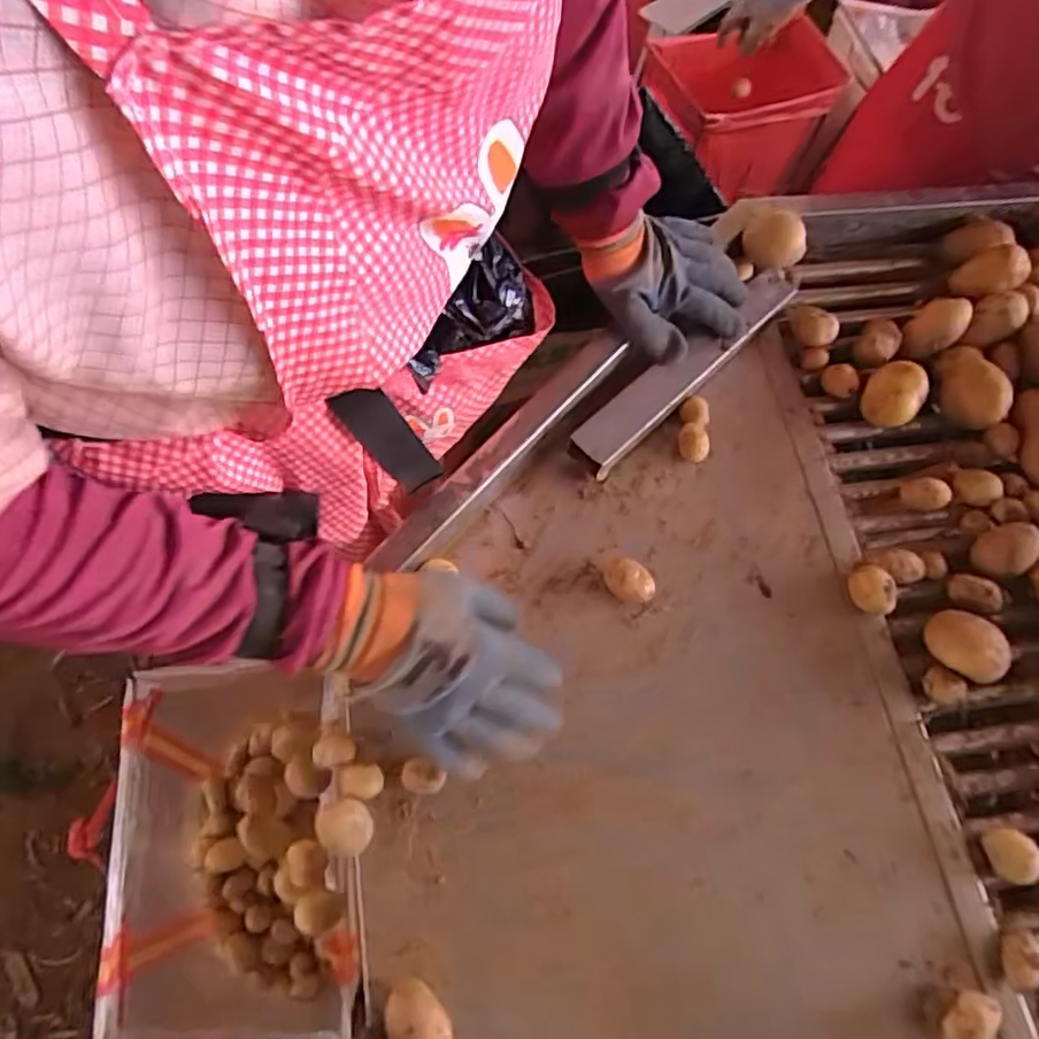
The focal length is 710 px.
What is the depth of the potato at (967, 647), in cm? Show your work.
Opposite edges: (926, 620), (1010, 669)
Physical span ≈ 7.6 cm
Span in the image = √((1010 − 926)² + (669 − 620)²) = 97 px
Distance from the camera = focal length × physical span ÷ span in the image = 710 × 7.6 ÷ 97 = 55.6 cm
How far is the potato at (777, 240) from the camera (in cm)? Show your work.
Opposite edges: (740, 240), (806, 240)
Physical span ≈ 6.3 cm
Span in the image = 806 − 740 = 66 px
Distance from the camera = focal length × physical span ÷ span in the image = 710 × 6.3 ÷ 66 = 67.8 cm
